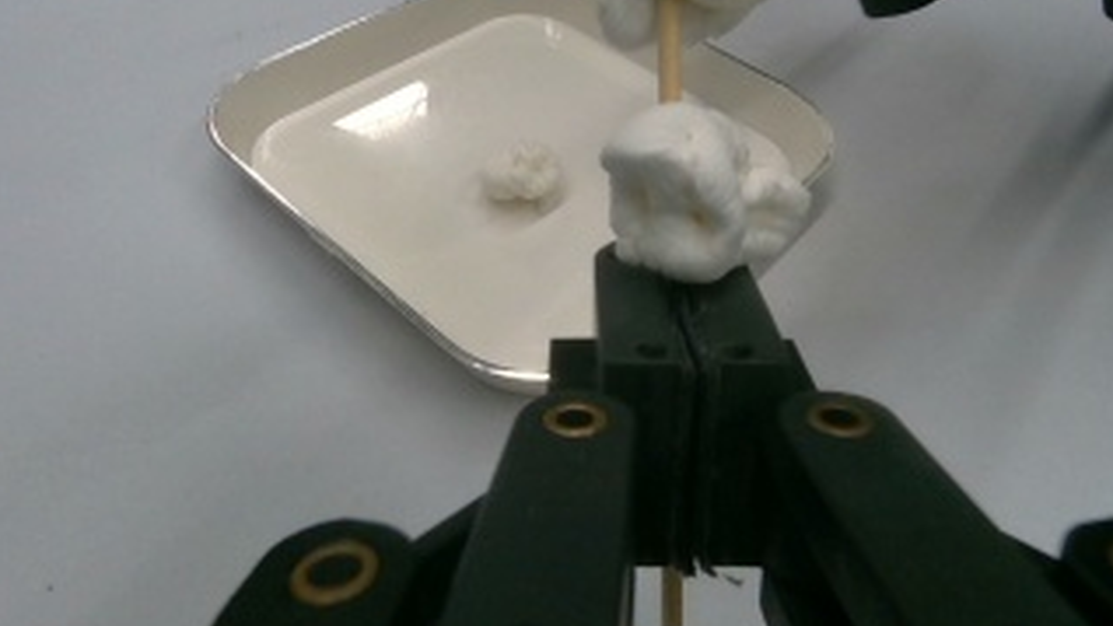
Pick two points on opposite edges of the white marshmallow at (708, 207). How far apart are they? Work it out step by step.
True span ~ 2.1 cm
Edge pixels: (696, 107), (717, 277)
Apparent span = sqrt((717 - 696)**2 + (277 - 107)**2) = 171 px
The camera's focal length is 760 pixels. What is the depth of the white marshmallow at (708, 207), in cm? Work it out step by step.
Depth = focal length * true span / apparent span = 760 * 2.1 / 171 = 9.3 cm
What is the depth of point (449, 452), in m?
0.17
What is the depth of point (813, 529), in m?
0.06
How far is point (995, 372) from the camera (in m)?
0.21
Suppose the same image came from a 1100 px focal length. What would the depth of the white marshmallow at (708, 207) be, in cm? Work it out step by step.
Depth = focal length * true span / apparent span = 1100 * 2.1 / 171 = 13.5 cm
